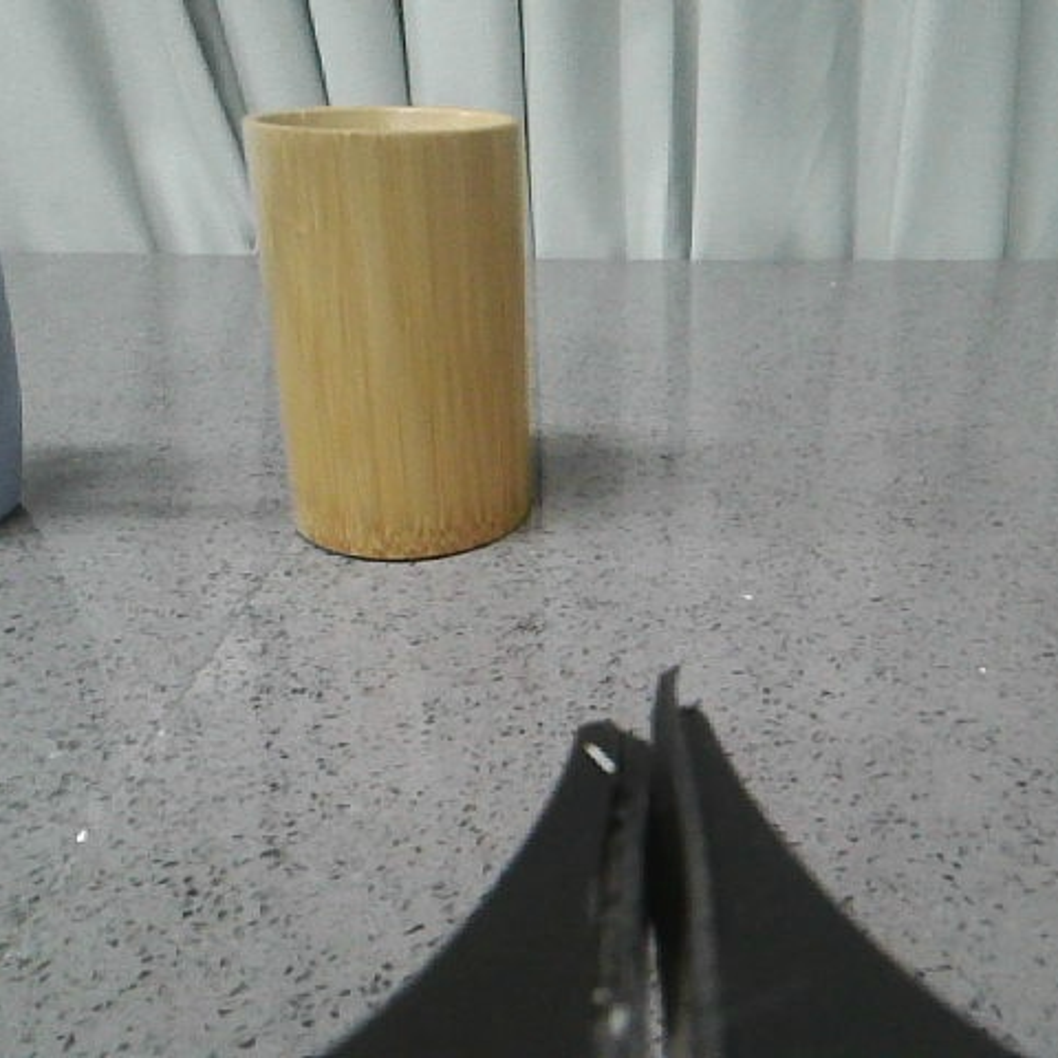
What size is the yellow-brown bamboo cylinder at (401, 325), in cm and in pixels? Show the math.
Actual span ~ 14.9 cm
Edge pixels: (380, 108), (425, 556)
Span in the image = sqrt((425 - 380)**2 + (556 - 108)**2) = 450 px
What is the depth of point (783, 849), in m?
0.086
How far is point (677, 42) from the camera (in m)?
0.694
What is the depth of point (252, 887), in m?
0.219
